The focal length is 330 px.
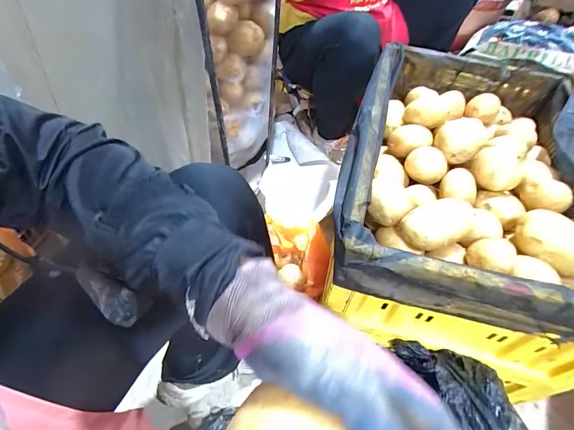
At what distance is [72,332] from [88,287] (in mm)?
188

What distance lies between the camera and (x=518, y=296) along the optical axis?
37.7 cm

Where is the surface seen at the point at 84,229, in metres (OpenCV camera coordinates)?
(-0.163, 0.012, 0.267)

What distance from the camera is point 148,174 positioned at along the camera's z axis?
289 mm

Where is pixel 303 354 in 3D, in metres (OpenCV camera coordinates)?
(0.009, 0.079, 0.187)

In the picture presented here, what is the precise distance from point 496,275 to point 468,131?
1.201 ft

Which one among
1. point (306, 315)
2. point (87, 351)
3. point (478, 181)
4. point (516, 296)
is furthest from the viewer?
point (478, 181)

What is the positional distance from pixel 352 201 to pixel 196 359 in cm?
36.7

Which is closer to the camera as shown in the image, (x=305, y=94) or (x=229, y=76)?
(x=229, y=76)

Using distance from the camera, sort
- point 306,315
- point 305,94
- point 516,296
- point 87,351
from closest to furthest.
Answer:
point 306,315 < point 516,296 < point 87,351 < point 305,94

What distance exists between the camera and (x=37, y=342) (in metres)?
0.408

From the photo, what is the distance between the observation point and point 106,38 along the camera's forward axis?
0.433 metres

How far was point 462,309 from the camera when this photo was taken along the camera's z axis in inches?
16.57

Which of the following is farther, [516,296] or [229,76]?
[229,76]

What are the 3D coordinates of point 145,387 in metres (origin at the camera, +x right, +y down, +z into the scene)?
(-0.293, 0.358, 0.688)

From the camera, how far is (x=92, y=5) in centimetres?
40.2

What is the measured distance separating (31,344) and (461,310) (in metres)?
0.537

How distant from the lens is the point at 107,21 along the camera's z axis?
413mm

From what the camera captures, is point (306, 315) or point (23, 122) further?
point (23, 122)

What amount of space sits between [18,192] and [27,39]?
1.054ft

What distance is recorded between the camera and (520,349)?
49.6 cm

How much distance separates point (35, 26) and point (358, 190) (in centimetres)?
47.6

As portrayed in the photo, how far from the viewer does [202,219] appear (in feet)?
0.833
